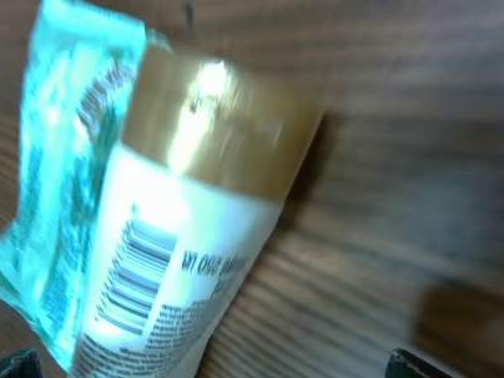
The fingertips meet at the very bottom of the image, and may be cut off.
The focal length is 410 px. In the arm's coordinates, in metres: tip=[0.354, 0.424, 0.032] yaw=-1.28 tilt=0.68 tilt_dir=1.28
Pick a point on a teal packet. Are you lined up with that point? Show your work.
Teal packet: at (91, 41)
Going straight down, the gripper lands at: (283, 325)
Gap right in the image ~ -0.059 m
Gap up in the image ~ 0.092 m
Image right, in the arm's axes = (cos(yaw), sin(yaw)) = (cos(-1.28), sin(-1.28)) = (0.287, -0.958)
Image up, in the arm's axes = (-sin(yaw), cos(yaw)) = (0.958, 0.287)
Move = gap right * image right + gap up * image up = -0.059 * (0.287, -0.958) + 0.092 * (0.958, 0.287) = (0.071, 0.083) m
New position = tip + move = (0.354, 0.424) + (0.071, 0.083) = (0.425, 0.507) m
Length of the move = sqrt(0.071**2 + 0.083**2) = 0.109 m
Lined up (within 0.02 m)? 0.109 >= 0.02, so no
